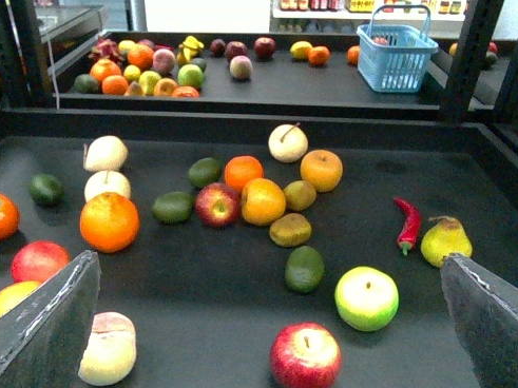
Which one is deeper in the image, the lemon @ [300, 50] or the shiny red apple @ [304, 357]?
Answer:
lemon
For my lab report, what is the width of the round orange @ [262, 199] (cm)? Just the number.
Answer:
7.9
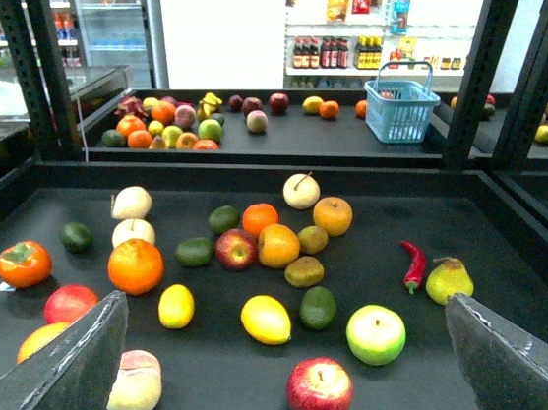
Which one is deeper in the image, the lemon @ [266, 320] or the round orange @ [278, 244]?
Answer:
round orange
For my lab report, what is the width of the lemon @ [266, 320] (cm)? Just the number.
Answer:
7.6
